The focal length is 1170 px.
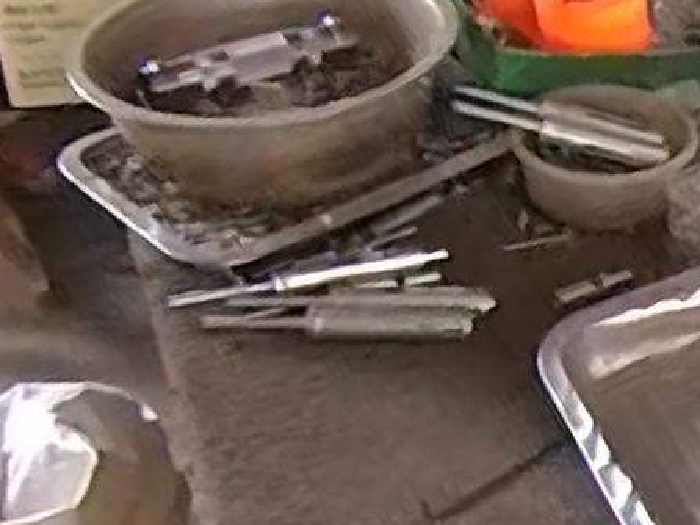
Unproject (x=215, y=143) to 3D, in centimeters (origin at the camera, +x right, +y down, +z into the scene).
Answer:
(-6.9, -6.2, 63.5)

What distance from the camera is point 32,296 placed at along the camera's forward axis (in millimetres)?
1662

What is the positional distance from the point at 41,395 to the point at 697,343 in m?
0.77

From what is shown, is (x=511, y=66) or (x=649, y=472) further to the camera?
(x=511, y=66)

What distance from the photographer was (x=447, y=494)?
0.54m

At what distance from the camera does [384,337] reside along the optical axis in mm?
635

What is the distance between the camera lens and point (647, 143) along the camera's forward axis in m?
0.71

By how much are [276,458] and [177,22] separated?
0.34 metres

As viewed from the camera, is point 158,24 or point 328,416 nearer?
point 328,416

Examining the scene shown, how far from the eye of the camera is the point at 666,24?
0.84 metres

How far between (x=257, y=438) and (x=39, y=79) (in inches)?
15.23

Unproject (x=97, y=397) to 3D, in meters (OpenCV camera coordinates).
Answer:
(-0.229, 0.126, 1.129)

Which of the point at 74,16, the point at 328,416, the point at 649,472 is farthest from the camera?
the point at 74,16

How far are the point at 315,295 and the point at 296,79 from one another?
14.9cm

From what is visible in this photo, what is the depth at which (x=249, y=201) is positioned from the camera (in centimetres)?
68.6

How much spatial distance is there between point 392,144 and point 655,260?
0.569ft

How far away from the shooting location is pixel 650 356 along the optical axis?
1.921 ft

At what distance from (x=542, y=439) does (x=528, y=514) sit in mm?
50

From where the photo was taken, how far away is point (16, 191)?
1.58 meters

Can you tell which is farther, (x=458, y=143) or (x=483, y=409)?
(x=458, y=143)

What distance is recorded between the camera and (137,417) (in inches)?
45.36

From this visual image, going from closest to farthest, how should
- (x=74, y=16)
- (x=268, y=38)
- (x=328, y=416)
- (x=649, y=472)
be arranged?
1. (x=649, y=472)
2. (x=328, y=416)
3. (x=268, y=38)
4. (x=74, y=16)

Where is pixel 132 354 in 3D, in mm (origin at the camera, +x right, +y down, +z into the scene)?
(-268, 117, 1528)
